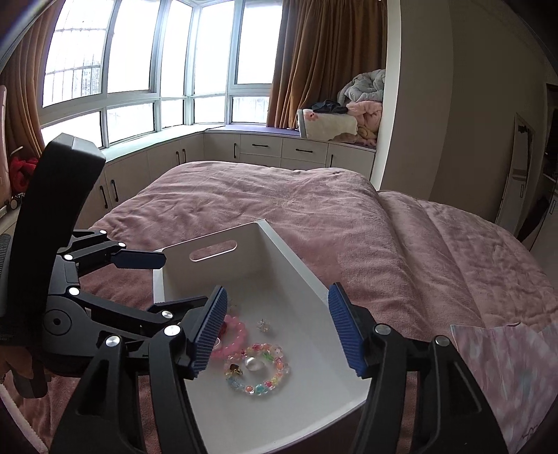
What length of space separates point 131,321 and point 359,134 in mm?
1740

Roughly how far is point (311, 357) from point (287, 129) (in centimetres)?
201.2

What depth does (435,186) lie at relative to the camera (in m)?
1.18

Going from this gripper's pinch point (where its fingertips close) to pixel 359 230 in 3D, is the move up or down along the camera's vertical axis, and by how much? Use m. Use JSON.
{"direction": "up", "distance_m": 0.040}

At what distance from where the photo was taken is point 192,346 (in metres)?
0.07

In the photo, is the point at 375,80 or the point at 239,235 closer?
the point at 239,235

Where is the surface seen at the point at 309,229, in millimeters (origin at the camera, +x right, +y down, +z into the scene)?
(67, -6, 460)

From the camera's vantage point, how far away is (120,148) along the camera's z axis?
113.9cm

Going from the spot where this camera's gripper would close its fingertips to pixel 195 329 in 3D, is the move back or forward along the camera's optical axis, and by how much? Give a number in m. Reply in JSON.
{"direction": "back", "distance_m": 0.048}

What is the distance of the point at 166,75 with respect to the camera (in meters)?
1.60

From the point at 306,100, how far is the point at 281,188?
149.3cm

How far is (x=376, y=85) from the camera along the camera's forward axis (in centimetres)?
131.8

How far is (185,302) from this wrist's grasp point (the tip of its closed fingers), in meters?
0.07

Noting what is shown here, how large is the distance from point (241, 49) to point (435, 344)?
103.74 inches

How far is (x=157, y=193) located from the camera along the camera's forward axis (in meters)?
0.60

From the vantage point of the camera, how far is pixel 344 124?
138.1cm

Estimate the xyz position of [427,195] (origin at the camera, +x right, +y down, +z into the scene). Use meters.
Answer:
(1.016, -0.248, 1.191)

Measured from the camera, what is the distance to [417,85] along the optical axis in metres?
0.85

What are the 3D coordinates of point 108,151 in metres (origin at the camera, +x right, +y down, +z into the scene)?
(-1.187, -0.560, 1.061)

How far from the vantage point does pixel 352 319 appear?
3.39 inches

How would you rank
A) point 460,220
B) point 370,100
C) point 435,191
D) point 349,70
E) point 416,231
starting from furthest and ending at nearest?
1. point 349,70
2. point 370,100
3. point 435,191
4. point 460,220
5. point 416,231

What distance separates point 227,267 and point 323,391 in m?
0.24

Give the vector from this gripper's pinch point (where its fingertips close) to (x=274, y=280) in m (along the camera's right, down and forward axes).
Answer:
(-0.007, 0.039, 0.200)

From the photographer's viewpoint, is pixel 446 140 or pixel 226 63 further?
pixel 226 63

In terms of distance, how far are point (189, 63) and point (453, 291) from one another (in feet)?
9.63

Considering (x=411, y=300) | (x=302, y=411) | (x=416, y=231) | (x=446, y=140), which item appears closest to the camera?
(x=302, y=411)

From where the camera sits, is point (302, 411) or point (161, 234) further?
point (161, 234)
